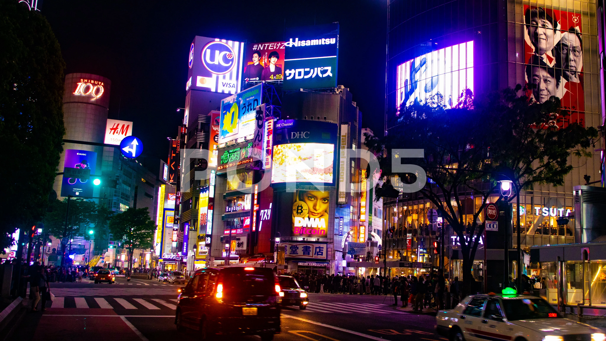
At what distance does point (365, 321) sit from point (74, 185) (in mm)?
16617

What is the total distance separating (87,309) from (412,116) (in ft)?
55.3

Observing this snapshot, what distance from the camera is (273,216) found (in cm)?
6481

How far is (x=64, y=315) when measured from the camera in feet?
58.0

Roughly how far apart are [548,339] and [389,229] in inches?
1894

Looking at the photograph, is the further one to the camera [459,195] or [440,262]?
[459,195]

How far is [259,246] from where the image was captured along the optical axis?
2660 inches

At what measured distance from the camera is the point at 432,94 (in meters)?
57.9

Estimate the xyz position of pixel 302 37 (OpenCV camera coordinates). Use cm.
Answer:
(-5, -1769, 6988)

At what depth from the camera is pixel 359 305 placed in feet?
96.2

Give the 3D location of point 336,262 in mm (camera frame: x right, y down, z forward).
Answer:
(4092, 11077, 63781)

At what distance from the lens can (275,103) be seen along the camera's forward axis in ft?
241

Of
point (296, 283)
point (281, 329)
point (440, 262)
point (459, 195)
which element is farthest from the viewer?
point (459, 195)

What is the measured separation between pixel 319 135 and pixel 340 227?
11.6 m

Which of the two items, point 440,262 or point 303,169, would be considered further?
point 303,169

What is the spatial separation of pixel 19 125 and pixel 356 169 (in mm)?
49136

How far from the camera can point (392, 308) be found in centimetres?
2833

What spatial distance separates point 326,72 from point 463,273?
154ft

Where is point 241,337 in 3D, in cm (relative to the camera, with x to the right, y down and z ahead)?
(-161, 438, 1380)

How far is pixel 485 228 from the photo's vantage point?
23.8 meters

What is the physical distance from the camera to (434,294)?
1093 inches

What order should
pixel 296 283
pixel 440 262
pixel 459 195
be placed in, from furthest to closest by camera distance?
pixel 459 195
pixel 440 262
pixel 296 283

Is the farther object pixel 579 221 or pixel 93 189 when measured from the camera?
pixel 579 221
